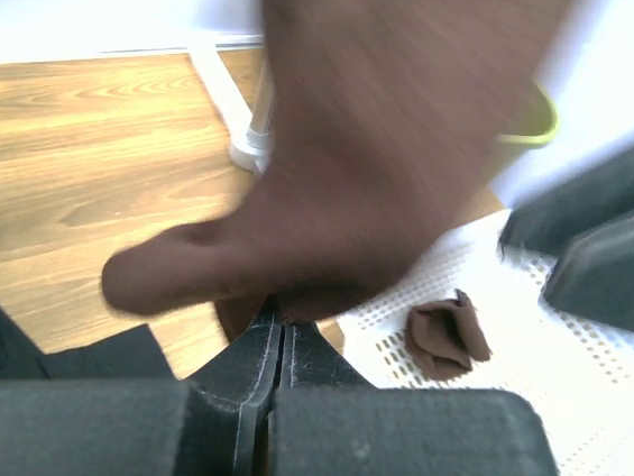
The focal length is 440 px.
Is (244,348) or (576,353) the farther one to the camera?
(576,353)

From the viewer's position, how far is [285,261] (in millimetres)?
110

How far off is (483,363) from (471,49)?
0.446 m

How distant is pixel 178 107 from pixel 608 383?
2.007ft

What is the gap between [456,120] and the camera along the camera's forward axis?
9.7 centimetres

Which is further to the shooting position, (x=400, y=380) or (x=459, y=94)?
(x=400, y=380)

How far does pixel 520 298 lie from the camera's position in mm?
545

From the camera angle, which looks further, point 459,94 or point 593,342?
point 593,342

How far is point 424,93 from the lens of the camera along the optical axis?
0.097 meters

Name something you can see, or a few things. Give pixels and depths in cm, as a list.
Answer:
- brown sock (371, 146): 10.1 cm

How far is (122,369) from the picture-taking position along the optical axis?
362mm

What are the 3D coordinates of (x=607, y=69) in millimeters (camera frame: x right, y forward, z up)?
(340, 524, 197)

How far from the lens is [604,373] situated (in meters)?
0.508

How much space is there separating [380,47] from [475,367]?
44.2cm

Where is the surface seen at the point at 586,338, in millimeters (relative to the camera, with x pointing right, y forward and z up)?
(320, 522, -120)

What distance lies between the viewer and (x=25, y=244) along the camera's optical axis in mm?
404

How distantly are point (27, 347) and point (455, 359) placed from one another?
0.392 meters

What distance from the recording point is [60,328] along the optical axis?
0.373 meters
